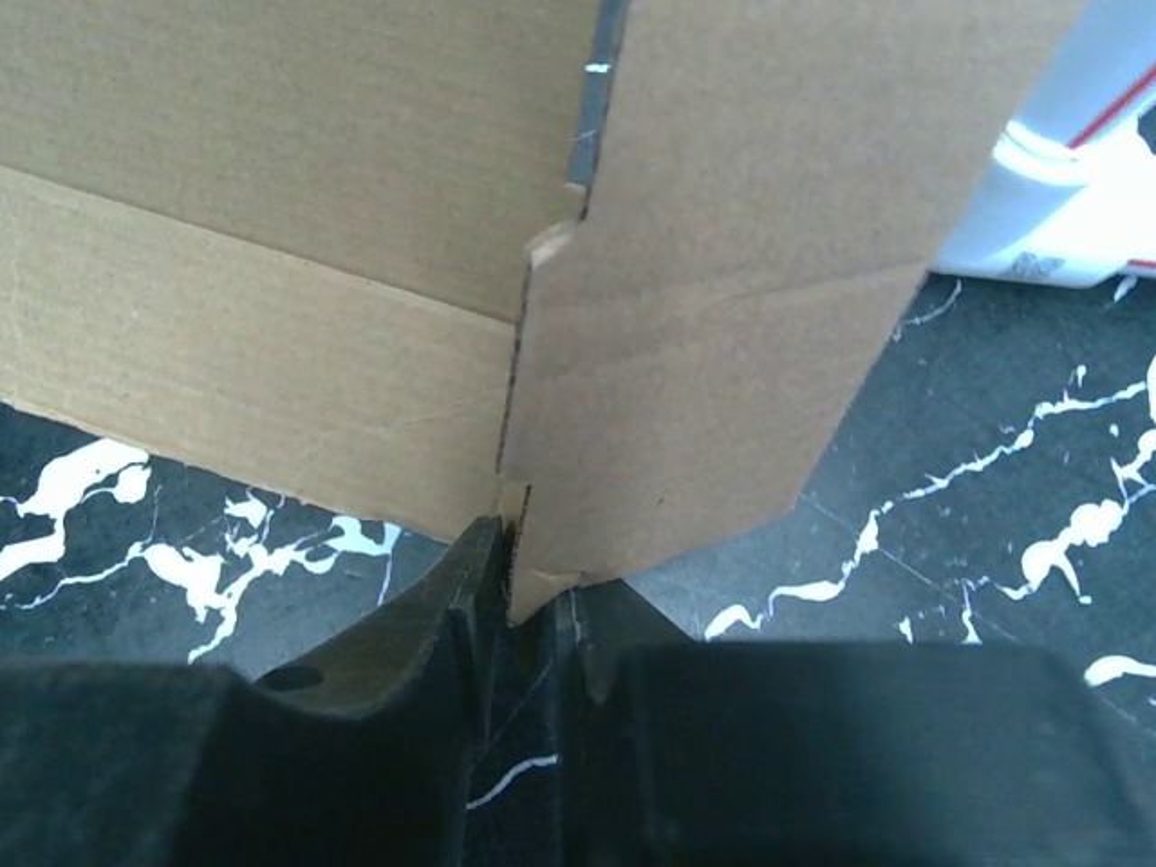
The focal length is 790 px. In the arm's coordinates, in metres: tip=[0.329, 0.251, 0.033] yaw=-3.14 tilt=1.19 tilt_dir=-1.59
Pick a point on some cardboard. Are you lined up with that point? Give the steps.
Cardboard: at (172, 215)
Where the gripper would land if lowered vertically: (523, 534)
Error right in the picture: about -0.065 m
Error up in the picture: about 0.054 m
Picture right, in the arm's axes = (cos(yaw), sin(yaw)) = (cos(-3.14), sin(-3.14)) = (-1.000, -0.002)
Picture up, in the arm's axes = (-sin(yaw), cos(yaw)) = (0.002, -1.000)
Move = error right * picture right + error up * picture up = -0.065 * (-1.000, -0.002) + 0.054 * (0.002, -1.000) = (0.065, -0.054) m
New position = tip + move = (0.329, 0.251) + (0.065, -0.054) = (0.394, 0.197) m
Distance to move = sqrt(0.065^2 + (-0.054)^2) = 0.085 m
Lined up (within 0.02 m)? 0.085 >= 0.02, so no
